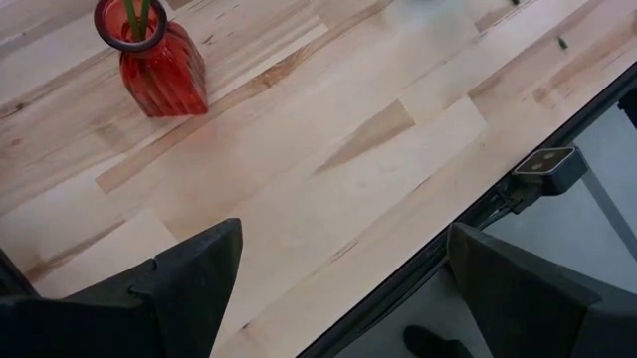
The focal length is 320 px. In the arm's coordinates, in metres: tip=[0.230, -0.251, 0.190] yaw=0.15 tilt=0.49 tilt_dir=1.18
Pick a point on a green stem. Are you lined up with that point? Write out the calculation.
Green stem: at (131, 21)
Where the gripper would land: (277, 215)
Offset right in the image ~ -0.094 m
Offset up in the image ~ 0.111 m
Image right, in the arm's axes = (cos(yaw), sin(yaw)) = (cos(0.15), sin(0.15)) = (0.989, 0.149)
Image up, in the arm's axes = (-sin(yaw), cos(yaw)) = (-0.149, 0.989)
Move = offset right * image right + offset up * image up = -0.094 * (0.989, 0.149) + 0.111 * (-0.149, 0.989) = (-0.110, 0.096) m
Goal = tip + move = (0.230, -0.251) + (-0.110, 0.096) = (0.120, -0.155) m
Length of the move = sqrt((-0.110)**2 + 0.096**2) = 0.146 m
Lined up (within 0.02 m)? 0.146 >= 0.02, so no
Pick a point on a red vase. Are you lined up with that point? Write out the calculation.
Red vase: at (162, 68)
Where the gripper would land: (277, 215)
Offset right in the image ~ -0.085 m
Offset up in the image ~ 0.100 m
Image right, in the arm's axes = (cos(yaw), sin(yaw)) = (cos(0.15), sin(0.15)) = (0.989, 0.149)
Image up, in the arm's axes = (-sin(yaw), cos(yaw)) = (-0.149, 0.989)
Move = offset right * image right + offset up * image up = -0.085 * (0.989, 0.149) + 0.100 * (-0.149, 0.989) = (-0.099, 0.086) m
Goal = tip + move = (0.230, -0.251) + (-0.099, 0.086) = (0.131, -0.165) m
Length of the move = sqrt((-0.099)**2 + 0.086**2) = 0.131 m
Lined up (within 0.02 m)? 0.131 >= 0.02, so no
